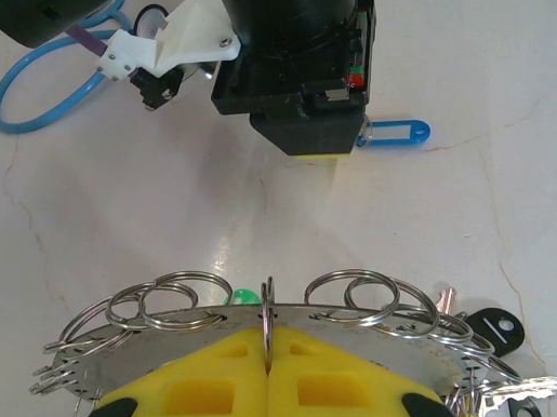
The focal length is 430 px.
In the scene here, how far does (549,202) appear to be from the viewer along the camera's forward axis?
223mm

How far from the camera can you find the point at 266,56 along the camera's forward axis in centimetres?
18.1

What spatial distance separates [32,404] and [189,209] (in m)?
0.149

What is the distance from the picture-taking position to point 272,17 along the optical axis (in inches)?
6.40

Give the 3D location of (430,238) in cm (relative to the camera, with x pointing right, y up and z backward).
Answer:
(8.2, -1.6, -23.2)

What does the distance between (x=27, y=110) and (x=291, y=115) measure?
34.4 centimetres

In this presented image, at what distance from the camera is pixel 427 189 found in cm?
24.6

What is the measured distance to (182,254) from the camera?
272 millimetres

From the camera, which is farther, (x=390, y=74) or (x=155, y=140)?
(x=155, y=140)

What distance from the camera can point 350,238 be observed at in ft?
0.803

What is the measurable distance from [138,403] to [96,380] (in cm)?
6.7

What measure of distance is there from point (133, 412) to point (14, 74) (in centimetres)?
50.0

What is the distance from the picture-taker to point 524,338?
0.629 feet

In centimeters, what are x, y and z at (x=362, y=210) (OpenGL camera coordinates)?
(4.9, -0.1, -25.1)

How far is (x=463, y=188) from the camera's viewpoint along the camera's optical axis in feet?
0.788

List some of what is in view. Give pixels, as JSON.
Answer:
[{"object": "keyring", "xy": [175, 325]}]

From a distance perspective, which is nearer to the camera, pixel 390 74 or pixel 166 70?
pixel 166 70

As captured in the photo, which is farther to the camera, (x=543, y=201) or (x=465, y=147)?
(x=465, y=147)
